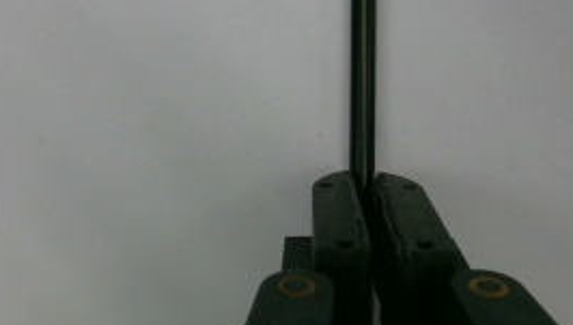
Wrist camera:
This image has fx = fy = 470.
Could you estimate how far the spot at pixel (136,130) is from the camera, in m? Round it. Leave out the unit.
0.12
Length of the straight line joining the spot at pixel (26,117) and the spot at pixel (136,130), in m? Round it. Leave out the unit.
0.03
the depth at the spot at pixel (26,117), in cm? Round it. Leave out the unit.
12
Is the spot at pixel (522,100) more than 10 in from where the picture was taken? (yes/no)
No.
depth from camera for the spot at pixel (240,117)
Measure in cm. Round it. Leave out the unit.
11
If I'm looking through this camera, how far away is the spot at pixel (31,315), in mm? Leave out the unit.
118
